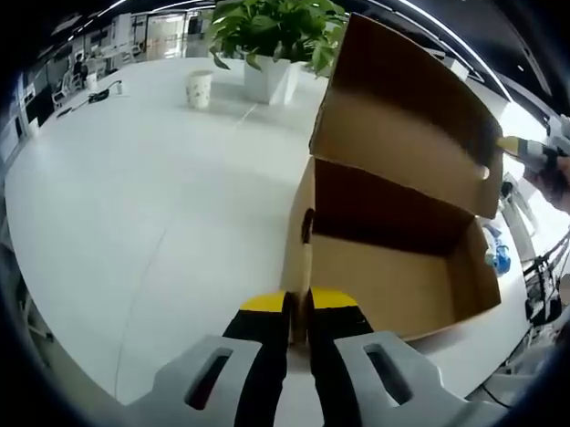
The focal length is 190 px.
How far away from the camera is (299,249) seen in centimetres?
13.2

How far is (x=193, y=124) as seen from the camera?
32.3cm

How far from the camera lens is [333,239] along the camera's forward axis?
22.8cm

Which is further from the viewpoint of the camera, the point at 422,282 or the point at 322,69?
the point at 322,69

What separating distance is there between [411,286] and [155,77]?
3.320 ft

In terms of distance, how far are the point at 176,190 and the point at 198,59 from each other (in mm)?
984

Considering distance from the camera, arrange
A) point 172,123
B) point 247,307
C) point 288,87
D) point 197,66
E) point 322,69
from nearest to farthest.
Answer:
point 247,307
point 322,69
point 172,123
point 288,87
point 197,66

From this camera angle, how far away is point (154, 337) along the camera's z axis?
0.124m

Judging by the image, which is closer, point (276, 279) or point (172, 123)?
point (276, 279)

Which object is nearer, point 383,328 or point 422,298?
point 383,328

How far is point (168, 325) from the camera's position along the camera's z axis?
0.136m

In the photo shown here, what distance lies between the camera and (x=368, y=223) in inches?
8.88

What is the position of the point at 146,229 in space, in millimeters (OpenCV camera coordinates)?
(-165, 21, 186)

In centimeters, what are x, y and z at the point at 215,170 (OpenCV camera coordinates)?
(-10.0, -6.2, 26.2)

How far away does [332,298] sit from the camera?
0.091 metres

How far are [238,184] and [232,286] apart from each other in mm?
136

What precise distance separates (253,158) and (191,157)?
0.098 m

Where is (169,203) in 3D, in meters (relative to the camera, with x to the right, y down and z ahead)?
(-0.147, -0.012, 0.214)

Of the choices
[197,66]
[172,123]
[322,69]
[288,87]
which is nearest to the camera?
[322,69]

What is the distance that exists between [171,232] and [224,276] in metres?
0.082

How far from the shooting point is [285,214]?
0.241 m

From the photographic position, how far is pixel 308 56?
1.032 ft

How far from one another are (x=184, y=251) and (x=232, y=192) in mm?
98
